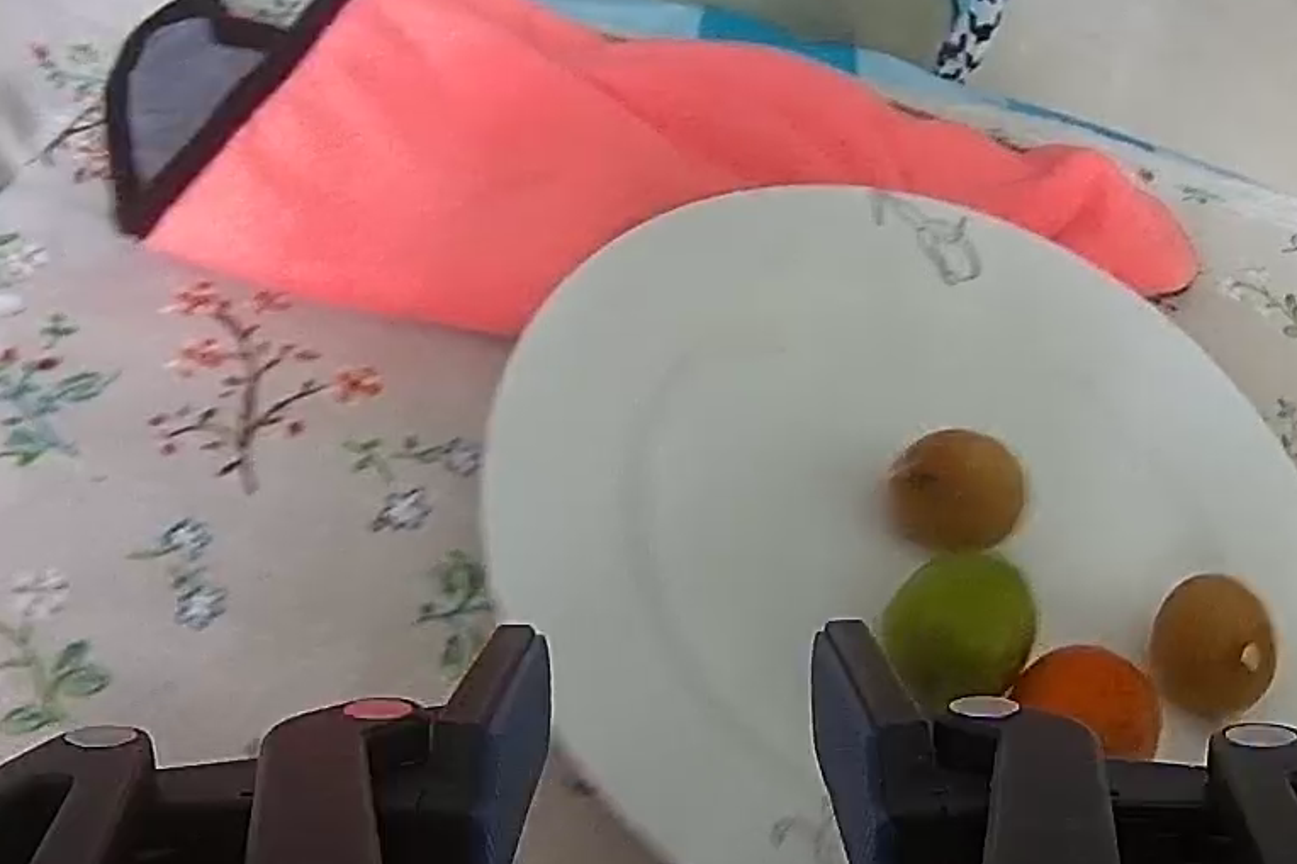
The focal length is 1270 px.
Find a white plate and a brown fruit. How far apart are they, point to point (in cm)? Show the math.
White plate: at (708, 398), depth: about 28.3 cm
Brown fruit: at (954, 491), depth: about 26.2 cm
Gap across the image: about 5.5 cm
Depth gap = 28.3 - 26.2 = 2.1 cm
Distance = sqrt(gap across the image^2 + depth gap^2) = sqrt(5.5^2 + 2.1^2) = 5.9 cm
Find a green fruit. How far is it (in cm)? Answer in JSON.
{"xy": [963, 613], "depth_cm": 23.5}
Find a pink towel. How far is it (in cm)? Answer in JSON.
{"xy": [445, 146], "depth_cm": 29.7}
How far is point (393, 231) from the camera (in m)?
0.284
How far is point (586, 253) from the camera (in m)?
0.298
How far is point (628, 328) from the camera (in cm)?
28.4
